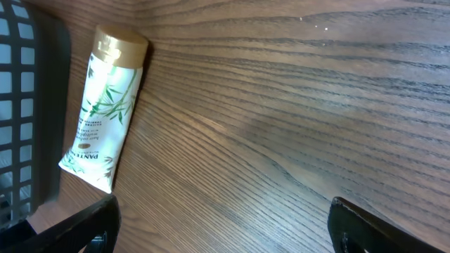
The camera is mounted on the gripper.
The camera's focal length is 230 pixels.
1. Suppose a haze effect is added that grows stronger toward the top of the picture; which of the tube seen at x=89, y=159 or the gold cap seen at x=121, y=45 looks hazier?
the gold cap
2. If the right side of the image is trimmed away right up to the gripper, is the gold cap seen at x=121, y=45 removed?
no
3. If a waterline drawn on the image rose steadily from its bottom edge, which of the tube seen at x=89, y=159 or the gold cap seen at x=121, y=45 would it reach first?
the tube
